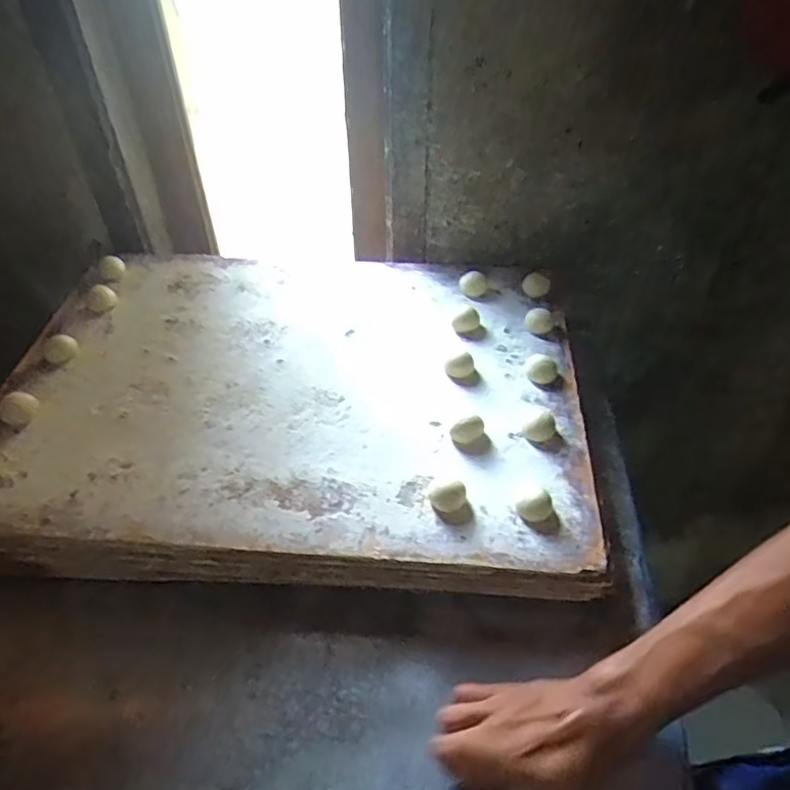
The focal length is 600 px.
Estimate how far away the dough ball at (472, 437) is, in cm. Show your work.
Endpoints: (464, 417), (476, 455)
Actual span ≈ 3.8 cm
Span in pixels = √((476 − 464)² + (455 − 417)²) = 40 px
Depth = focal length × actual span ÷ span in pixels = 600 × 3.8 ÷ 40 = 57.0 cm
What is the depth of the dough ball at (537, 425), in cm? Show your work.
Endpoints: (523, 436), (554, 417)
Actual span ≈ 3.5 cm
Span in pixels = √((554 − 523)² + (436 − 417)²) = 36 px
Depth = focal length × actual span ÷ span in pixels = 600 × 3.5 ÷ 36 = 58.3 cm
